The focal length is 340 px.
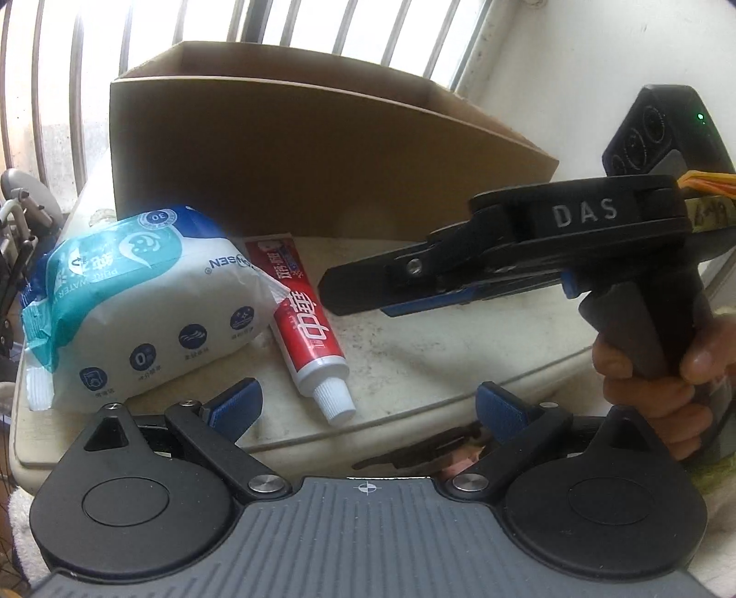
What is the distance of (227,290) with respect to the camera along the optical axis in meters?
0.147

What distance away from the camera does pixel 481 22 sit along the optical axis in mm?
630

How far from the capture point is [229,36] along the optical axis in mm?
500

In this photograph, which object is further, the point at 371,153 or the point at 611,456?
the point at 371,153

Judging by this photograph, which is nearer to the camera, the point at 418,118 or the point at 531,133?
the point at 418,118

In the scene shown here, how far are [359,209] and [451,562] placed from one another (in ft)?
0.777

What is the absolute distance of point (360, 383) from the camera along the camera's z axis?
0.196m

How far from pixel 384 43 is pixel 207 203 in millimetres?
686

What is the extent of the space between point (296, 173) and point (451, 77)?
78.3 cm

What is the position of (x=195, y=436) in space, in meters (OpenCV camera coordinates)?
(-0.045, 0.033, 0.075)

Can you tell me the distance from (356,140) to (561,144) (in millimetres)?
680

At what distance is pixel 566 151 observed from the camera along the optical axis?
2.112 ft

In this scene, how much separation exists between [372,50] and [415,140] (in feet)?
2.013

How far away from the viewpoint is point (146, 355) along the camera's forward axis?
0.129 metres

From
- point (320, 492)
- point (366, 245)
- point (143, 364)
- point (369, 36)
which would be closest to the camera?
point (320, 492)

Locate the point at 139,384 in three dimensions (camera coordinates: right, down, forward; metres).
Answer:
(-0.111, 0.037, 0.134)

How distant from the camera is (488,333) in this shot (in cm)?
26.5

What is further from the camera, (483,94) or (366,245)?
(483,94)

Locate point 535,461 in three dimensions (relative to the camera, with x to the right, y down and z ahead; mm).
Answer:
(39, 38, 72)

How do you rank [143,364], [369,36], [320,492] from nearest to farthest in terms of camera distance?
[320,492]
[143,364]
[369,36]

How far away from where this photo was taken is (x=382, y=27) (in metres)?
0.587

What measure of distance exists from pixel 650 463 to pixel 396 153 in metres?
0.226

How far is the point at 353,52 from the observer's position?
24.36 inches
